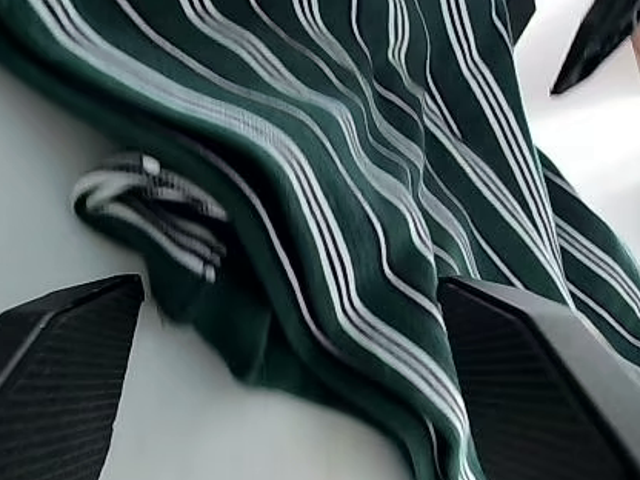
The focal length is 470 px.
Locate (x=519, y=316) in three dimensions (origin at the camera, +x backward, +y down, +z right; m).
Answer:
(-0.069, 0.011, 0.029)

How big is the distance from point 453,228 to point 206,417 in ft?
0.404

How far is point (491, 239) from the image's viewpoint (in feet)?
0.672

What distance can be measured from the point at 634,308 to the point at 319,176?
22.4cm

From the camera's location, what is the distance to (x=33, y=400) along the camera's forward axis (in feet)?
0.200

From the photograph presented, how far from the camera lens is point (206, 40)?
0.394ft

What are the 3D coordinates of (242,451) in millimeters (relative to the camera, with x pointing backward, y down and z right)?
(-112, 52, -19)

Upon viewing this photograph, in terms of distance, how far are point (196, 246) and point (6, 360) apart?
48mm

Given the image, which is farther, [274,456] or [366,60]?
[366,60]

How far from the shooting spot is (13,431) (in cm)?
5.7

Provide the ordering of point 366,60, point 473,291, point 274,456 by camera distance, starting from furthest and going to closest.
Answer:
point 366,60, point 274,456, point 473,291

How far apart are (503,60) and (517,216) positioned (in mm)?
68

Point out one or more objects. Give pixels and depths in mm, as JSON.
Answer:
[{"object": "folded shirt", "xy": [316, 154], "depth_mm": 121}]

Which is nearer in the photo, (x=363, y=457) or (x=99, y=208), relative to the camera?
(x=99, y=208)

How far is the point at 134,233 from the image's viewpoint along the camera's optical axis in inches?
3.89

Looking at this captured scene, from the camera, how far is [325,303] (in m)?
0.115

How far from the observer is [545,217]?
0.702 feet

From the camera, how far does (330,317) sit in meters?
0.115
